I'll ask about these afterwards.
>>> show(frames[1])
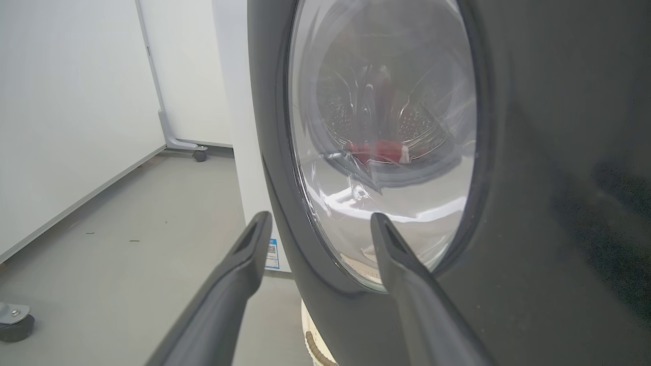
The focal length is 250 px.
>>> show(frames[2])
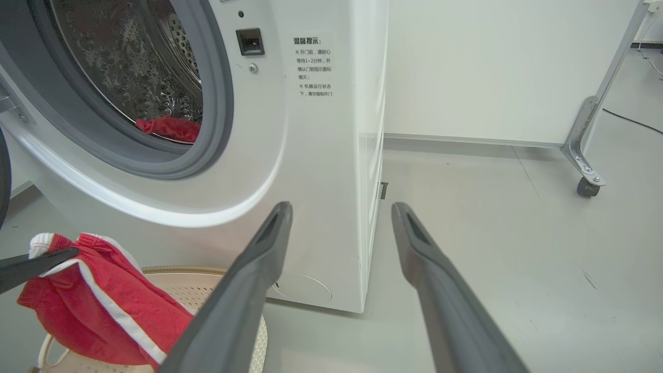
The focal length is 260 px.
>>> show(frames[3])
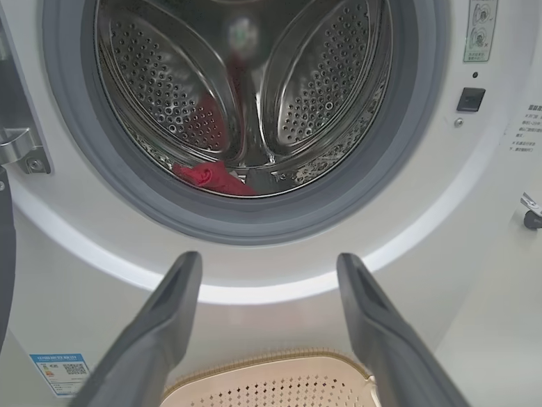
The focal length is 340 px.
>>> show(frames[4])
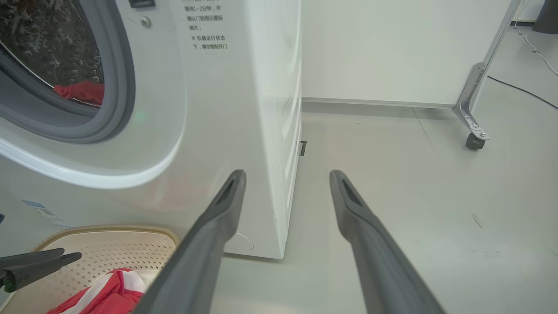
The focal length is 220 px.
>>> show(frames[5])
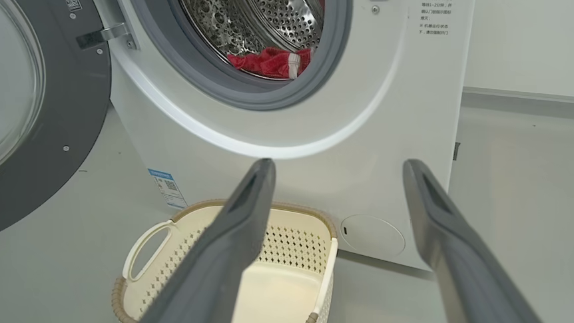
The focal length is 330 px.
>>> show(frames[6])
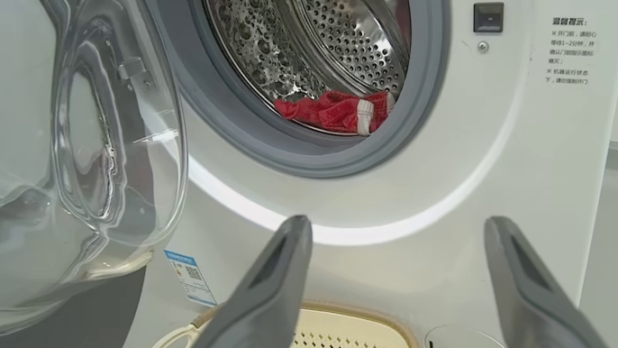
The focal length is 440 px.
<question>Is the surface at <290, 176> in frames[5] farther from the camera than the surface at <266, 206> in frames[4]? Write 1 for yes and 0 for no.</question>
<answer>1</answer>
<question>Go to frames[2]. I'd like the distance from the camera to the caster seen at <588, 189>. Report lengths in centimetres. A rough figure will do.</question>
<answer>65 cm.</answer>
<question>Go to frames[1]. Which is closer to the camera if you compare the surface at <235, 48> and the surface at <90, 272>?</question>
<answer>The surface at <235, 48>.</answer>
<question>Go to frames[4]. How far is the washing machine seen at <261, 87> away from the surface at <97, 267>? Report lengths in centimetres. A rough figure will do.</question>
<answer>52 cm.</answer>
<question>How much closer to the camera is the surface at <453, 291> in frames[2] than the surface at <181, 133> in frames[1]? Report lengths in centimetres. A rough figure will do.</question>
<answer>106 cm.</answer>
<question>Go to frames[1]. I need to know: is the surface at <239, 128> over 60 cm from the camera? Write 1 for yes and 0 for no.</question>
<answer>0</answer>
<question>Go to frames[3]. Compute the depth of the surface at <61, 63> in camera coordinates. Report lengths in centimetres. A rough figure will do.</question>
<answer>28 cm.</answer>
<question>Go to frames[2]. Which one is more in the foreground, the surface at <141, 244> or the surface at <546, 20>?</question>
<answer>The surface at <141, 244>.</answer>
